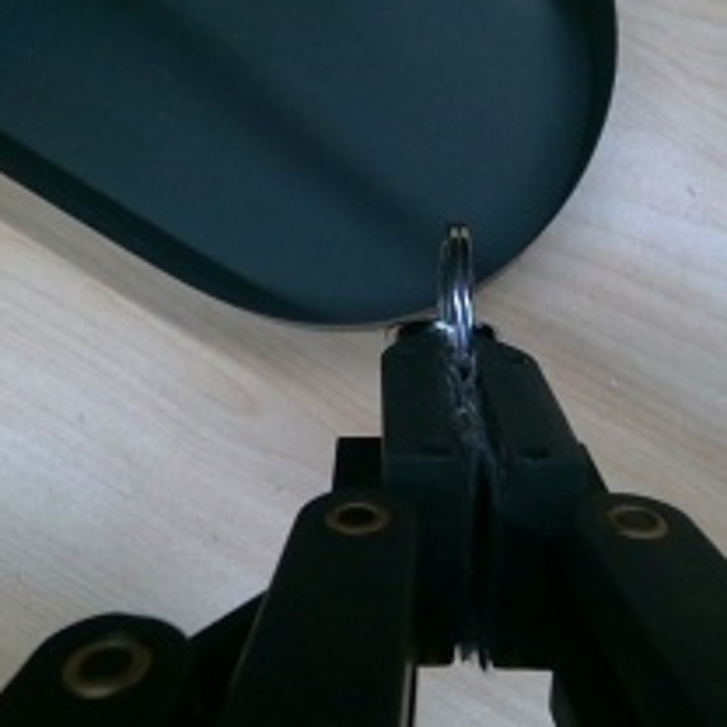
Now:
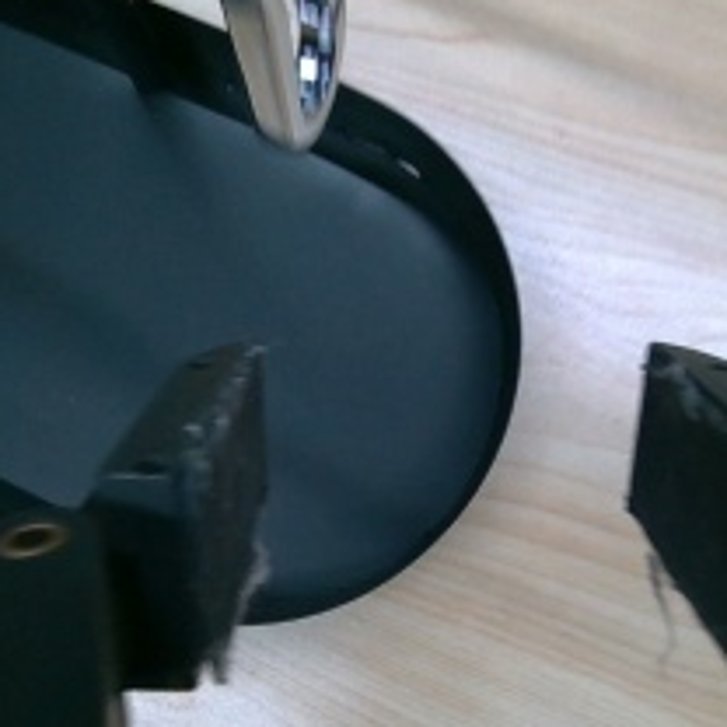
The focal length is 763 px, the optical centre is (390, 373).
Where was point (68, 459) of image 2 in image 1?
[152, 174]
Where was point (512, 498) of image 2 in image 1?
[576, 254]
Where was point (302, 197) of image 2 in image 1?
out of view
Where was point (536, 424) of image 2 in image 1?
[612, 186]
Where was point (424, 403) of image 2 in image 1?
[504, 155]
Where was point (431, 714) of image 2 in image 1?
hidden
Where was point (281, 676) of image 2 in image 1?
[337, 397]
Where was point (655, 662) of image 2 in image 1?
[694, 424]
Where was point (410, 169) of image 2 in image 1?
out of view
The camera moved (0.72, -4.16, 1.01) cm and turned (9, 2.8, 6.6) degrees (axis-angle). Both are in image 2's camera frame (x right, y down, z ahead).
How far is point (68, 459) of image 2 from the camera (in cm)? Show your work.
Same point in image 1: (152, 174)
Lens distortion: small
Without the rotation = (152, 174) rotated by (-9, -2.8, -6.6) degrees = (103, 326)
Shift in y = 326 − 459 = -133 px
Pixels from centre = 326 − 373 = -47 px
Depth = (focal length × move down − pixels from centre × move ahead) ÷ shift = (763 × (-4.16) − (-47) × 1.01) ÷ (-133) = (-3174.08 − (-47.47)) ÷ (-133) = -3126.61 ÷ (-133) = 23.5 cm
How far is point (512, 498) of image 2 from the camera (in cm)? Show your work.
Same point in image 1: (576, 254)
Lens distortion: small
Without the rotation = (576, 254) rotated by (-9, -2.8, -6.6) degrees = (527, 357)
Shift in y = 357 − 498 = -141 px
Pixels from centre = 357 − 373 = -16 px
Depth = (focal length × move down − pixels from centre × move ahead) ÷ shift = (763 × (-4.16) − (-16) × 1.01) ÷ (-141) = (-3174.08 − (-16.16)) ÷ (-141) = -3157.92 ÷ (-141) = 22.4 cm
